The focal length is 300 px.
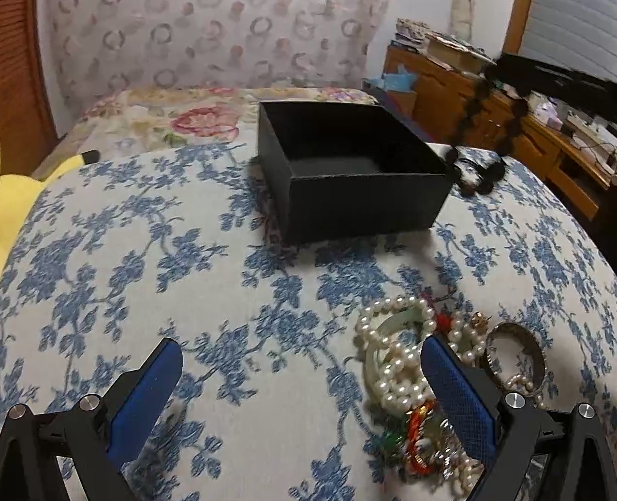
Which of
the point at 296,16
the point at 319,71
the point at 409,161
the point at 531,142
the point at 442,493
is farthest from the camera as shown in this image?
the point at 319,71

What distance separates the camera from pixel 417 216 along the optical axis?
220mm

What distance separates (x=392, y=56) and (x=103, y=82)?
2.069 m

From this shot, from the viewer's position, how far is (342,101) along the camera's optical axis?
122.1 cm

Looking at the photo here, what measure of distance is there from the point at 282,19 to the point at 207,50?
0.530 m

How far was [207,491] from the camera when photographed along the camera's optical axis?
98 millimetres

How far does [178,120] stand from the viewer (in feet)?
3.133

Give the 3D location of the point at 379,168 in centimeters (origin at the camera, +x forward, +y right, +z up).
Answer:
(29.2, 7.3, 8.4)

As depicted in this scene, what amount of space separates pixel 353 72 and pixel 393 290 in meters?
2.210

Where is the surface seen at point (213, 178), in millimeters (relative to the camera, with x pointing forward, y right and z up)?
(250, -84, 64)

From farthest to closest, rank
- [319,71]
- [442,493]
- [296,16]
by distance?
[319,71] > [296,16] > [442,493]

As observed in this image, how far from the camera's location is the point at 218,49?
1552mm

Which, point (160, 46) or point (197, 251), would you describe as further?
point (160, 46)

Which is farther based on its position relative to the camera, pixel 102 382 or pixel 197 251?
pixel 197 251

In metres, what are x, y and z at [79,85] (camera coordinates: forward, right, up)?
(1.312, -1.527, 1.122)

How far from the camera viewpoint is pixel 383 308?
0.174 m

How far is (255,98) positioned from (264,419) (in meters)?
1.265

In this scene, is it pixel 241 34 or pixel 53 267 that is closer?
pixel 53 267

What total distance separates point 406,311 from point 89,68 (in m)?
2.226

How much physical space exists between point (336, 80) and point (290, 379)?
2.241m

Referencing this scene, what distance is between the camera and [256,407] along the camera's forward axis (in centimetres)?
13.2

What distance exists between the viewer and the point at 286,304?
17.6cm

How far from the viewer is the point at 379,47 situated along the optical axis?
1840 millimetres
